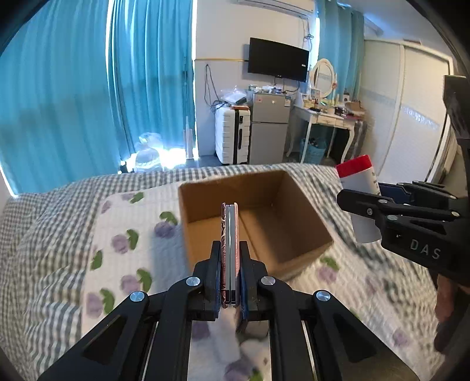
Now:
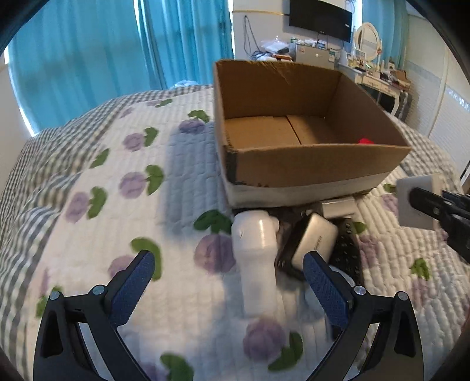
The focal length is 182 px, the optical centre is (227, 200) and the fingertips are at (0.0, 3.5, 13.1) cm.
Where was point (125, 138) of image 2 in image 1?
[112, 239]
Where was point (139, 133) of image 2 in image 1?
[122, 235]
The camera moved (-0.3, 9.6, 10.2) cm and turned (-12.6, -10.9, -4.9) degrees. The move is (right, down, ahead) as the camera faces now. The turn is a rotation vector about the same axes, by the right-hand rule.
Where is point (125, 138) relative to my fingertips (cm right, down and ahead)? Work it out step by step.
Match in image 1: (112, 239)
Lens distortion: too large to triangulate
Depth ≈ 26.5 cm
Right of the camera ≈ -17.8 cm
Down from the camera ≈ -10.8 cm
Offset = (right, down, depth) − fingertips = (-17.8, -10.8, 26.5) − (0.0, 3.5, 13.1) = (-17.8, -14.3, 13.4) cm
Between the fingers? no
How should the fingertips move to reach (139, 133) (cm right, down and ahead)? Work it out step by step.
Match in image 1: (122, 235)
Lens distortion: too large to triangulate
Depth ≈ 27.4 cm
Right of the camera ≈ -15.4 cm
Down from the camera ≈ -11.7 cm
Offset = (right, down, depth) − fingertips = (-15.4, -11.7, 27.4) − (0.0, 3.5, 13.1) = (-15.4, -15.2, 14.3) cm
Between the fingers? no
